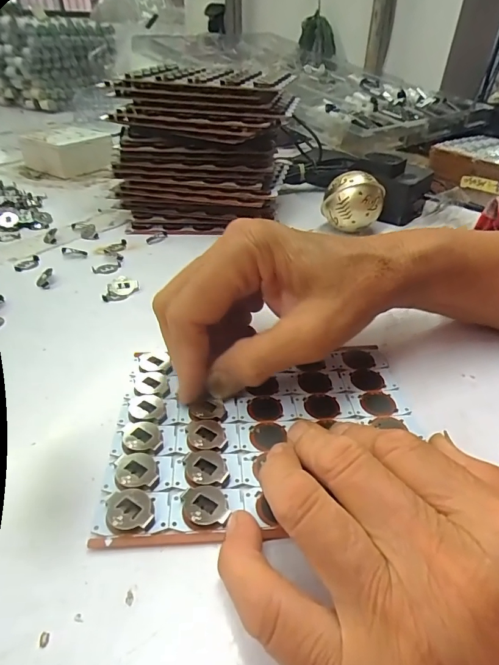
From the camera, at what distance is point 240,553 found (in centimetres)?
13.9

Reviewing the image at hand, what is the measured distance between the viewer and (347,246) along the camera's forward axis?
0.20m

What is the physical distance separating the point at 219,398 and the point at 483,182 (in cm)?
42.7

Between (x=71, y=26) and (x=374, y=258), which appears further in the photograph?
(x=71, y=26)

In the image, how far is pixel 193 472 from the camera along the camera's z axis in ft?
0.59

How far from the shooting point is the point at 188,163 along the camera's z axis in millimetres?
377

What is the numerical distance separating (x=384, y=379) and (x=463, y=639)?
0.14 m

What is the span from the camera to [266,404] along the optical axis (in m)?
0.22

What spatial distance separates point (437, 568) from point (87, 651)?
0.11 m

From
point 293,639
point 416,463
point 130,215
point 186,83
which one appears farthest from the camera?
point 130,215

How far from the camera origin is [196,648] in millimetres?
133

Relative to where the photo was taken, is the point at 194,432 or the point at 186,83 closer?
the point at 194,432

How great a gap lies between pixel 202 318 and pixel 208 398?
4.8cm

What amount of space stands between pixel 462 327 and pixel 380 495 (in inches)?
7.36

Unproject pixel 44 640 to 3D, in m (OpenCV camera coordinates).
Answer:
(-0.066, 0.100, 0.133)

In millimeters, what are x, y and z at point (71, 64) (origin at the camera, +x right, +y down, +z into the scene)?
(-374, -564, 862)

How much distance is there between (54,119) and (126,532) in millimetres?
856

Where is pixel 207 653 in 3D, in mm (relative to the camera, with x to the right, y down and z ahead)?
(-14, 104, 132)

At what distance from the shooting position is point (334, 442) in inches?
5.92

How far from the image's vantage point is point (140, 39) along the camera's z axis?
777 millimetres

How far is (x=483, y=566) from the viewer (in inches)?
4.18

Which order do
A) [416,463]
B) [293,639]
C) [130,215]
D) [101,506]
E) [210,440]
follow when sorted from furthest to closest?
1. [130,215]
2. [210,440]
3. [101,506]
4. [416,463]
5. [293,639]

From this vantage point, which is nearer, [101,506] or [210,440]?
[101,506]
